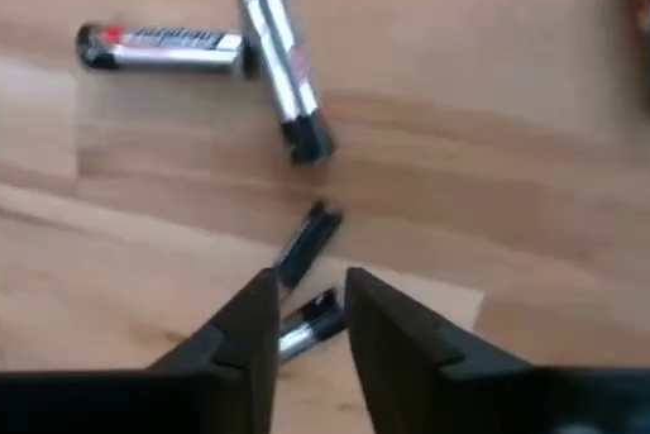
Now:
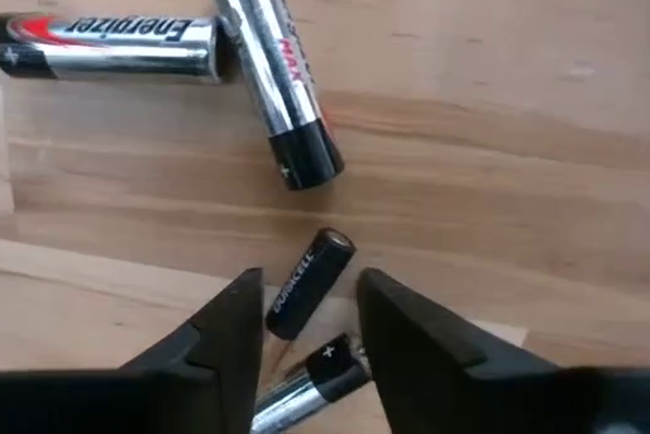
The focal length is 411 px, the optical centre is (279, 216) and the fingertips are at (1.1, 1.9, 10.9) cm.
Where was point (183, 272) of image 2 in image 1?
[208, 231]
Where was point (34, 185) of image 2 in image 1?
[95, 156]
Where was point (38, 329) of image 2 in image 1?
[93, 272]
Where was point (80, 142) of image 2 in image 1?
[133, 124]
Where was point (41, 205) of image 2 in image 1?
[99, 173]
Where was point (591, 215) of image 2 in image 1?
[537, 199]
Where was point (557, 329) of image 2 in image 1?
[508, 292]
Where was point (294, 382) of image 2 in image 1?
[292, 323]
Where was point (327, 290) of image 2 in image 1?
[320, 249]
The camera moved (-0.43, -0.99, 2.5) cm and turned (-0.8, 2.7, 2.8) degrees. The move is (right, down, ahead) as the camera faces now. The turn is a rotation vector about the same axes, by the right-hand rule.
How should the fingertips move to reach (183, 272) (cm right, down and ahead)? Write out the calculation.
In image 1: (208, 231)
Lens distortion: small
Corrected for the turn = (208, 231) rotated by (0.8, -2.7, -2.8) degrees = (189, 229)
Shift in y = 229 - 272 = -43 px
Pixels from centre = 229 - 216 = 13 px
Depth = (focal length * move down - pixels from centre * move ahead) / shift = (411 * (-0.99) - 13 * 2.5) / (-43) = (-406.89 - 32.5) / (-43) = -439.39 / (-43) = 10.2 cm
Right of the camera = (x - centre x) * depth / focal length = (183 - 279) * 10.2 / 411 = -2.4 cm
Down from the camera = (y - centre y) * depth / focal length = (272 - 216) * 10.2 / 411 = 1.4 cm
From the fingertips = (right, down, depth) - fingertips = (-2.4, 1.4, 10.2) - (1.1, 1.9, 10.9) = (-3.5, -0.5, -0.7) cm
Would the fingertips close on that exact spot? maybe
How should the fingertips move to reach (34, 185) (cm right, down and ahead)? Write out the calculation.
In image 1: (95, 156)
Lens distortion: small
Corrected for the turn = (95, 156) rotated by (0.8, -2.7, -2.8) degrees = (68, 158)
Shift in x = 68 - 34 = 34 px
Pixels from centre = 68 - 279 = -211 px
Depth = (focal length * move right - pixels from centre * move ahead) / shift = (411 * (-0.43) - (-211) * 2.5) / 34 = (-176.73 - (-527.5)) / 34 = 350.77 / 34 = 10.3 cm
Right of the camera = (x - centre x) * depth / focal length = (34 - 279) * 10.3 / 411 = -6.1 cm
Down from the camera = (y - centre y) * depth / focal length = (185 - 216) * 10.3 / 411 = -0.8 cm
From the fingertips = (right, down, depth) - fingertips = (-6.1, -0.8, 10.3) - (1.1, 1.9, 10.9) = (-7.2, -2.7, -0.6) cm
Would the fingertips close on that exact spot? no
